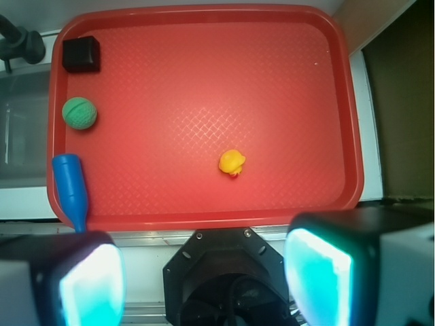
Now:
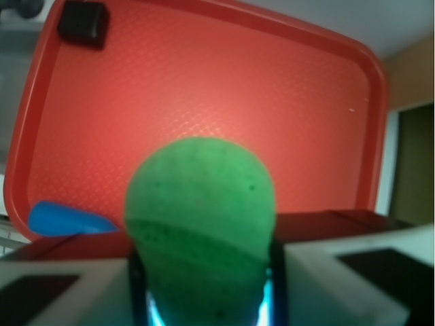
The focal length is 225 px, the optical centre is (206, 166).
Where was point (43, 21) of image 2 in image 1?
[49, 61]
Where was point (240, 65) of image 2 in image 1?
[210, 53]
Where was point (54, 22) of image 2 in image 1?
[58, 60]
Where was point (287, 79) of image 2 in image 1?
[252, 53]
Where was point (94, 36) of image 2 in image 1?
[91, 62]
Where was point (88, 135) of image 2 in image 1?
[104, 139]
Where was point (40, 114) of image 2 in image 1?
[64, 132]
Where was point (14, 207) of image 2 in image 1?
[60, 208]
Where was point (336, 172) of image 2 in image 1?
[316, 119]
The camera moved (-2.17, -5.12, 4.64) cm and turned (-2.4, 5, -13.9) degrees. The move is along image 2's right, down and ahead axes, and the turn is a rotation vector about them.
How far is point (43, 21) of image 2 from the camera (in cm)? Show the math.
Match in image 1: (49, 61)
Lens distortion: too large to triangulate
Depth ≈ 23.7 cm
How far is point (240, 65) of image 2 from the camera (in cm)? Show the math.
Match in image 1: (210, 53)
Lens distortion: small
Corrected for the turn = (210, 53) rotated by (2.4, -5, 13.9) degrees = (219, 43)
Parallax in y = 43 - 65 = -22 px
Pixels from centre = 43 - 166 = -123 px
Depth = (focal length · move down - pixels from centre · move ahead) / parallax = (225 · (-5.12) - (-123) · 4.64) / (-22) = (-1152 - (-570.72)) / (-22) = -581.28 / (-22) = 26.4 cm
